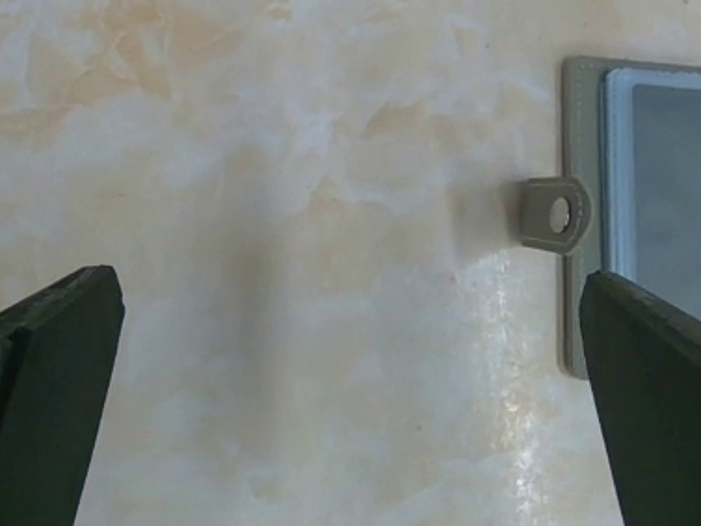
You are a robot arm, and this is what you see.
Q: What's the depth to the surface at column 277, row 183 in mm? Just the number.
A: 241
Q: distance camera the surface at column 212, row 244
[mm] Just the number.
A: 236
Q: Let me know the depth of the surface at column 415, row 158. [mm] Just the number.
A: 250
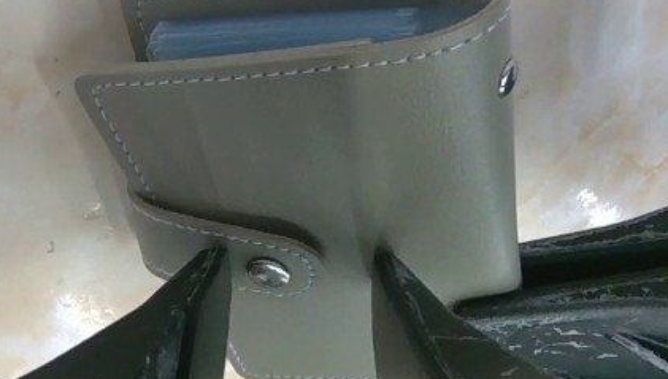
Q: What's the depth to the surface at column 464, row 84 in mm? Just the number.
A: 113
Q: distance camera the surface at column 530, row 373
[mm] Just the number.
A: 86
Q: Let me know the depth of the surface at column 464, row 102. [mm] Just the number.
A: 116
